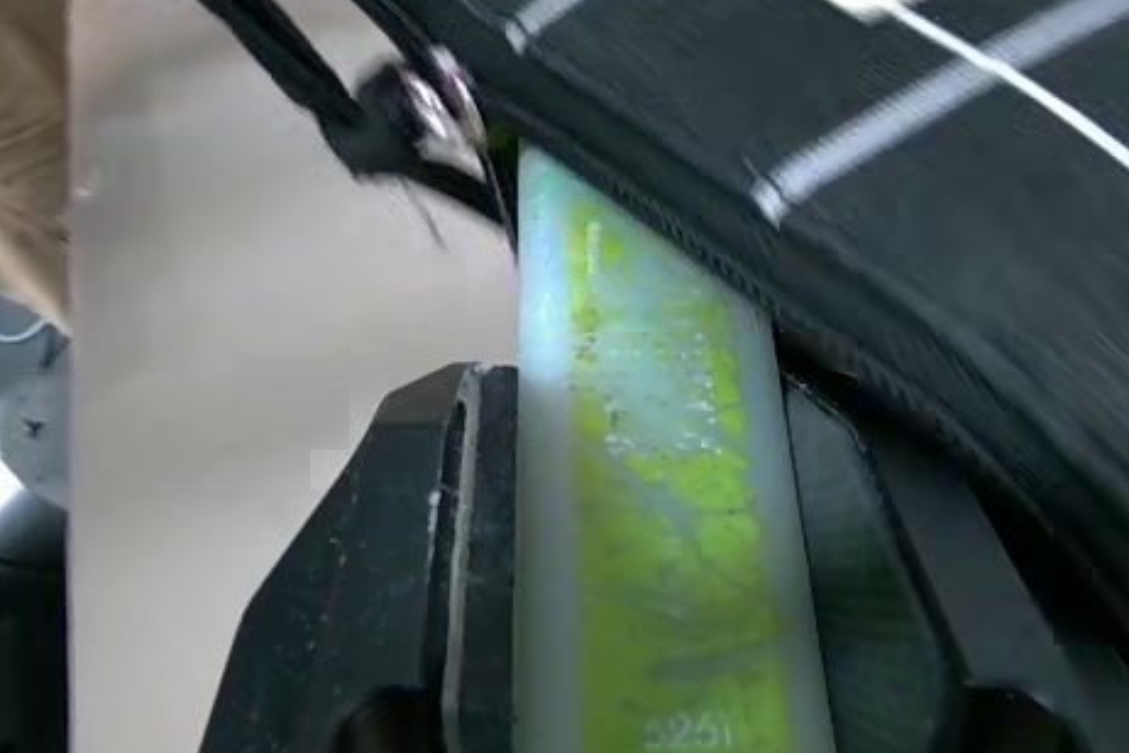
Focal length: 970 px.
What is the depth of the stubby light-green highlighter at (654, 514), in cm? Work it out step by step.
Actual size: about 2.2 cm
Edges: (519, 514), (797, 514)
Size in the image = 797 - 519 = 278 px
Depth = focal length * actual size / size in the image = 970 * 2.2 / 278 = 7.7 cm
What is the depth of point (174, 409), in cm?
20.1
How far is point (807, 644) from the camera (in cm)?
7.0
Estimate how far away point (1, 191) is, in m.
0.731
